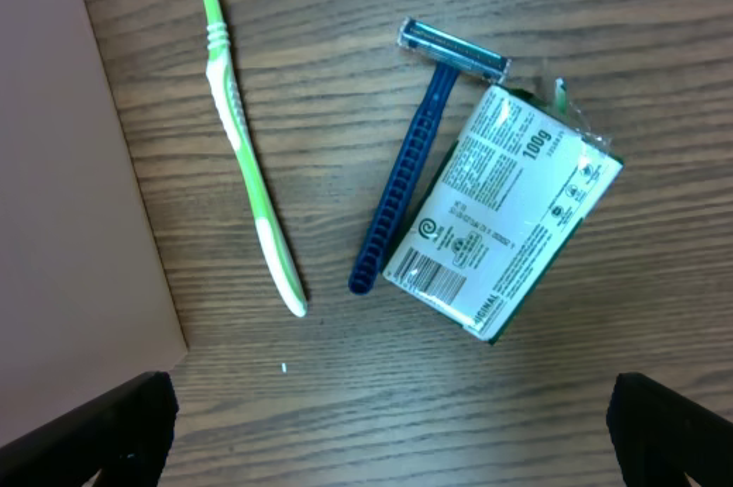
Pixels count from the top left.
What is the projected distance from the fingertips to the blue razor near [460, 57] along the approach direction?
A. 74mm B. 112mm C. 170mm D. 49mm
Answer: B
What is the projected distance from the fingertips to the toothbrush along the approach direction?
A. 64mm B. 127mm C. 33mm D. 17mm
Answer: B
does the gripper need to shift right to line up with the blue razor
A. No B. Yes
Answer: B
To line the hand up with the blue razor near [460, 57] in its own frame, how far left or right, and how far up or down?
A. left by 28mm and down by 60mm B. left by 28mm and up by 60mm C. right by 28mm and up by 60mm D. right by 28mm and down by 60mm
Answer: C
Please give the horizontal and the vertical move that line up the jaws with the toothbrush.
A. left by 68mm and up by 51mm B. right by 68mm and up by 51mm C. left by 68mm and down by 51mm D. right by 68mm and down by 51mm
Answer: A
